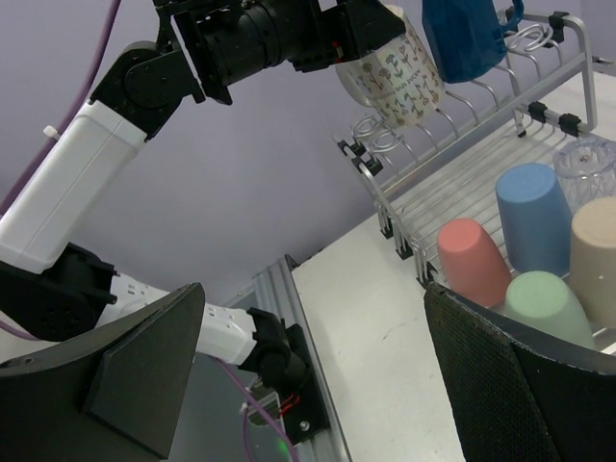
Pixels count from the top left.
Input: Which sits further from the lens, pixel (401, 334) or pixel (478, 182)?
Output: pixel (478, 182)
Input: Distance, pixel (428, 85) to pixel (204, 91)? I need it in cm. Just the number.
Output: 25.4
Input: Give me the depth of pixel (480, 42). I need it in cm. Just the number.
Output: 43.6
Input: Can you tell how much farther the camera is from pixel (428, 85) than from pixel (204, 91)? I need it in cm. Just the number.
Output: 9.4
Input: Could you work out the distance between pixel (480, 42) and pixel (13, 162)? I need it in cm. Just the number.
Output: 71.2
